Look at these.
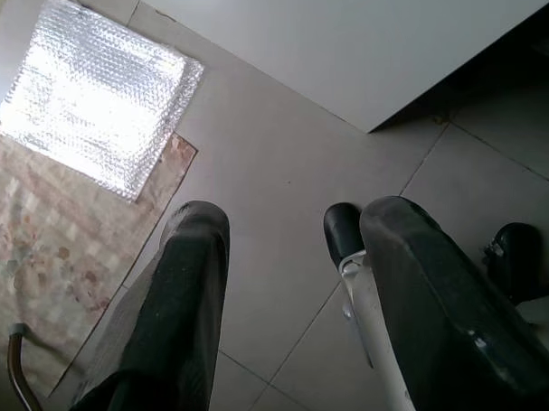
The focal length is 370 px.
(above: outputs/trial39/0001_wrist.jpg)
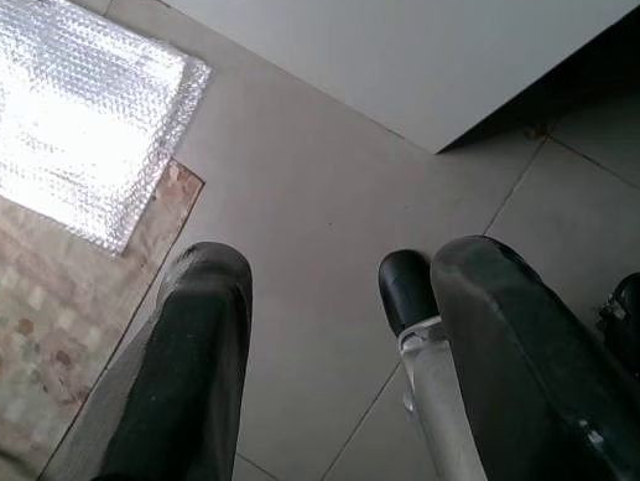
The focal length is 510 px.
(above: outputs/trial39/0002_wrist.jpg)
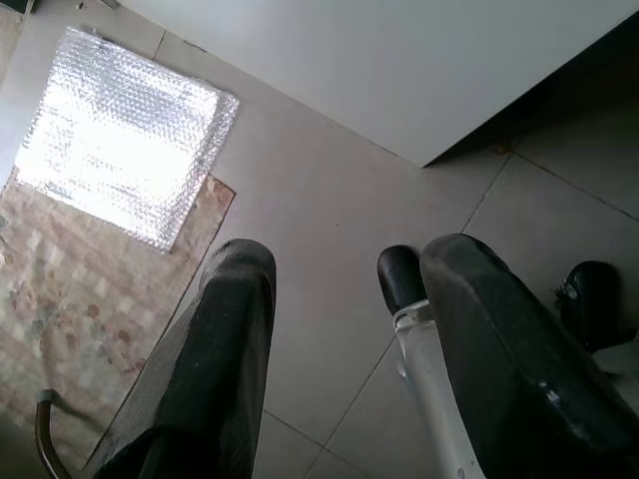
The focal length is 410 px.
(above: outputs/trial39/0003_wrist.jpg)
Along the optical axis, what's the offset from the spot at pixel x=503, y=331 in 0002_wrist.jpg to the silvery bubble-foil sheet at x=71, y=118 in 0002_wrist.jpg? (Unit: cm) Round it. 61 cm
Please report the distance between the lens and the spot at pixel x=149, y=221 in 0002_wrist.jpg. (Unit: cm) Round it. 70 cm
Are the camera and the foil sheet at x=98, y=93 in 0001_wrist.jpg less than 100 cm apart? yes
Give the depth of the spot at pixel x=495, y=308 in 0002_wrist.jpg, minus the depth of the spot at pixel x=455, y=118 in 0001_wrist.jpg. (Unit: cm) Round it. -54 cm
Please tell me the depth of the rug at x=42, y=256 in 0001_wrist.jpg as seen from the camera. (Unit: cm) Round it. 76 cm
